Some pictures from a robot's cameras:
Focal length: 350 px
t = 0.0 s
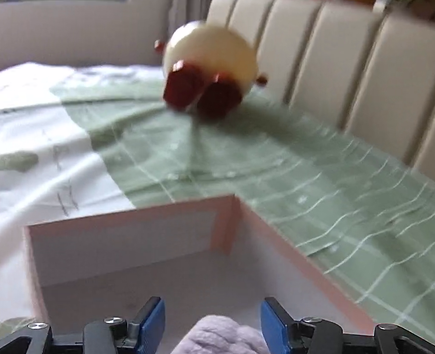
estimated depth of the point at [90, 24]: 1.717 metres
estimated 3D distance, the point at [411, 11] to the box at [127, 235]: 1.029 metres
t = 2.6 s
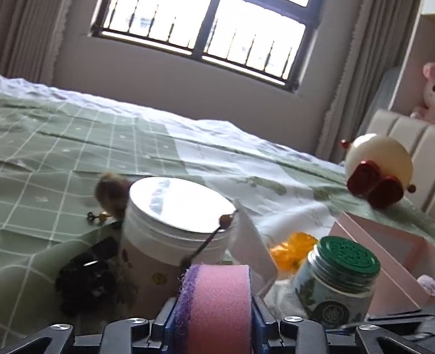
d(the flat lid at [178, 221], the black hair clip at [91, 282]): 0.087 metres
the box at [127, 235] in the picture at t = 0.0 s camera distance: 0.272 metres
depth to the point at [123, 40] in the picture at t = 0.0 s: 1.849 metres
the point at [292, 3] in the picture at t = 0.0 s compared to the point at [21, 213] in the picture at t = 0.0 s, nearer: the point at [21, 213] in the picture at t = 0.0 s
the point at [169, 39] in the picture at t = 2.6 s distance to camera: 2.063 metres
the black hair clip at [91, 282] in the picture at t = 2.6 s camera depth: 0.229 metres
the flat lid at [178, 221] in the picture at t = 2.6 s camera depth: 0.202 metres
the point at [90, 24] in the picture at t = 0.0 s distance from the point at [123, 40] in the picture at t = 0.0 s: 0.225 metres
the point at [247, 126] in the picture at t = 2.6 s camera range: 2.235 metres
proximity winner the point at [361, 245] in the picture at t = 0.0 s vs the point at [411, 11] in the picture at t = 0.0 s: the point at [361, 245] in the picture at t = 0.0 s
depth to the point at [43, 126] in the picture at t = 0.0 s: 0.559 metres
